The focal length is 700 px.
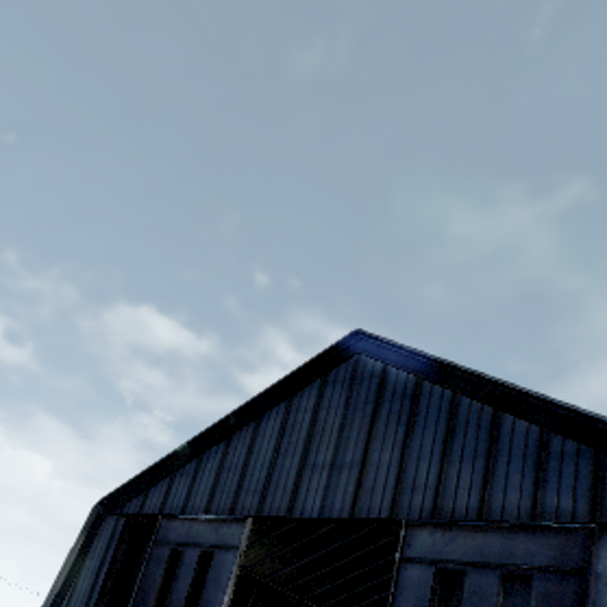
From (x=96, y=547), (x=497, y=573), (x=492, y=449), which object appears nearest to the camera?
(x=497, y=573)

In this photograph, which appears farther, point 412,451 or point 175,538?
point 175,538

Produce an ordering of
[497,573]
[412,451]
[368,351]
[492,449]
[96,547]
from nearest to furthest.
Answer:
[497,573]
[492,449]
[412,451]
[368,351]
[96,547]

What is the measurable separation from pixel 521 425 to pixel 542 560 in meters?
3.56

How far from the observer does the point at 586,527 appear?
48.6 feet

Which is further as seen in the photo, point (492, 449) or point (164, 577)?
point (164, 577)

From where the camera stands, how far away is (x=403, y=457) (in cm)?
1908

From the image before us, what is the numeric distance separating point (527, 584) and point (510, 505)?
1918 mm

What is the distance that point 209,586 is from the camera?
20.4m

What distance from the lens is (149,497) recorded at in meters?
25.4

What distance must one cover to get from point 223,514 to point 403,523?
7.19 m

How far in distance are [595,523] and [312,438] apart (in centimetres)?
904

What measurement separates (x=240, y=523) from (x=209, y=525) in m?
1.42

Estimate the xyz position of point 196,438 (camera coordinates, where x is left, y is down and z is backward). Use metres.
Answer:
(3.99, 5.30, -25.05)

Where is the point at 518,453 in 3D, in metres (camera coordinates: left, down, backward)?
(-5.13, 3.86, -17.03)

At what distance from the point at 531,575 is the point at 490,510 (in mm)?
1991

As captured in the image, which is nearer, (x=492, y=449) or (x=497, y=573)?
(x=497, y=573)

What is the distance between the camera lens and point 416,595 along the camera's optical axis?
16.1 m

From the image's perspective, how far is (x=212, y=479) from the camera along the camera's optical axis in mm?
23627

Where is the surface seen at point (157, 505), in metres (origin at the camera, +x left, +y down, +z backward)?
(5.46, 7.82, -24.71)

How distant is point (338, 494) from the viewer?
19697 millimetres

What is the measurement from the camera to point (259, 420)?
2385cm

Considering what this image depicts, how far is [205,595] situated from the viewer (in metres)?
20.3
